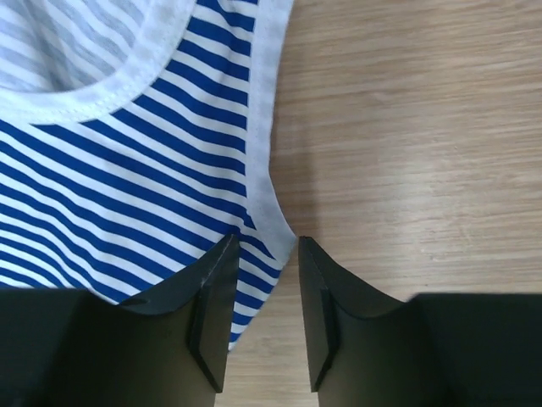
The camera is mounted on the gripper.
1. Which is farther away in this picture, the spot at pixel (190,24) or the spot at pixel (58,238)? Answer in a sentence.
I think the spot at pixel (58,238).
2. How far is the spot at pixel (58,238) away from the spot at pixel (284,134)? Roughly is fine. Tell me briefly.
Approximately 0.12 m.
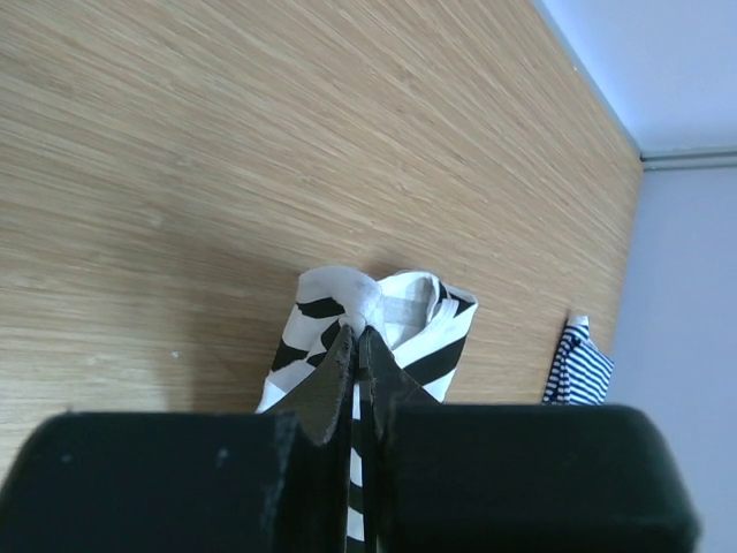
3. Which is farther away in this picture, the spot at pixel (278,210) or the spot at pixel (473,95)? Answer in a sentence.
I think the spot at pixel (473,95).
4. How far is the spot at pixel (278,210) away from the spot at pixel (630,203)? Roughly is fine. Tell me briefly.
Approximately 0.69 m.
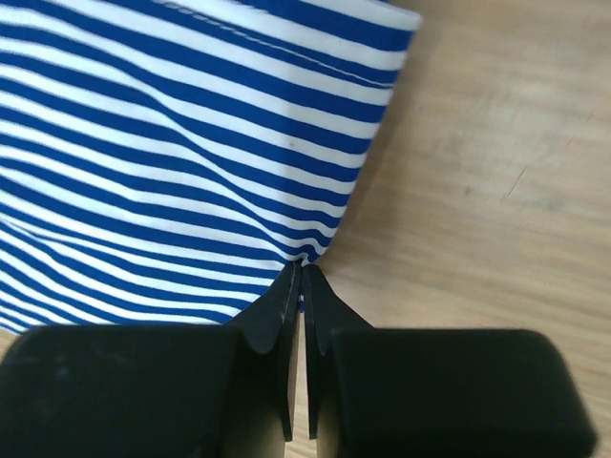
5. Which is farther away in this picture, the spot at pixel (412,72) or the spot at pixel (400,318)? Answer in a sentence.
I think the spot at pixel (400,318).
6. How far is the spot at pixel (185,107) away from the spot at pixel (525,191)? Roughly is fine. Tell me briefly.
Approximately 0.11 m.
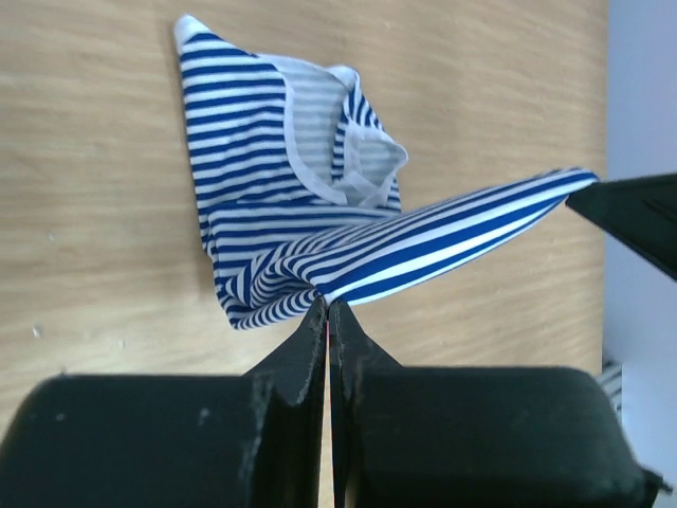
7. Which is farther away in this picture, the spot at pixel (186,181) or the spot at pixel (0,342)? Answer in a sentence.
I think the spot at pixel (186,181).
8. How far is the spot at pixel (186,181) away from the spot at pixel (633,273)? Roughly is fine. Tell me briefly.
Approximately 0.68 m.
